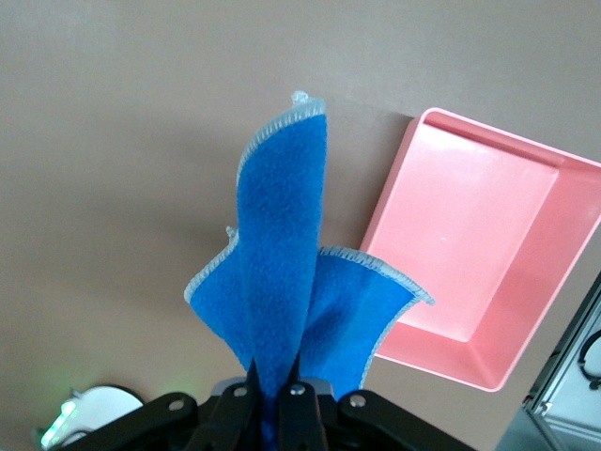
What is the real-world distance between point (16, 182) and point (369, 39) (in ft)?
1.879

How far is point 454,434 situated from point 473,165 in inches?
18.77

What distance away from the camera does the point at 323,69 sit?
1.600ft

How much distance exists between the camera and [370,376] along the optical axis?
2.035 ft

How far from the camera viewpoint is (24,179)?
0.563 metres

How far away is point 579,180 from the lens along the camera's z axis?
18.19 inches

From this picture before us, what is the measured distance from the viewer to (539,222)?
51.4cm

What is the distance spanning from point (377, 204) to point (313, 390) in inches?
17.00

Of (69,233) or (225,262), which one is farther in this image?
(69,233)

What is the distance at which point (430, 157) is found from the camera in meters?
0.511

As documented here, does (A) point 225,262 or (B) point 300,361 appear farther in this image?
(A) point 225,262

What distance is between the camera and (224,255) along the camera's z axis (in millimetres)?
171

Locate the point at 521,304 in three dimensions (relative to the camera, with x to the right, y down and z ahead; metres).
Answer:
(0.305, 0.108, 0.501)

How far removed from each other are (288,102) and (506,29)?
0.294 metres

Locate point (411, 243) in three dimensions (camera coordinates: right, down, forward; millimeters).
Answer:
(164, 25, 547)

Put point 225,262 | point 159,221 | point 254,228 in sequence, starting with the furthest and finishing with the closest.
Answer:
point 159,221 > point 225,262 > point 254,228

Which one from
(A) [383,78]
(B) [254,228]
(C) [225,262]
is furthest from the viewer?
(A) [383,78]

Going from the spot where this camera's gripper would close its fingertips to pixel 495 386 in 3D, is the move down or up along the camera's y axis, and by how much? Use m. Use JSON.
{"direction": "down", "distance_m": 0.161}

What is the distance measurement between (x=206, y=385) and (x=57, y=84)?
1.768 feet

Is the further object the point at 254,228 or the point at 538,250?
the point at 538,250

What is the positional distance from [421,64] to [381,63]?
5.2cm

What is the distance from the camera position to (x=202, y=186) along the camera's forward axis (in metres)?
0.545

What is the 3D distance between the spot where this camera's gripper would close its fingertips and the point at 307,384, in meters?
0.046

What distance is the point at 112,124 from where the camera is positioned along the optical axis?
0.529m

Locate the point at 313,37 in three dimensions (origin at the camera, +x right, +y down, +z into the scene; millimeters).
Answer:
(14, -251, 477)

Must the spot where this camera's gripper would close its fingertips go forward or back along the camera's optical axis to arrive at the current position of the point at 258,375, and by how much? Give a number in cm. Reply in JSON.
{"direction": "back", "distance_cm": 3.7}

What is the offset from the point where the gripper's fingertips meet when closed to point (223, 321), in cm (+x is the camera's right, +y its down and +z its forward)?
(-2.6, -1.5, 0.7)
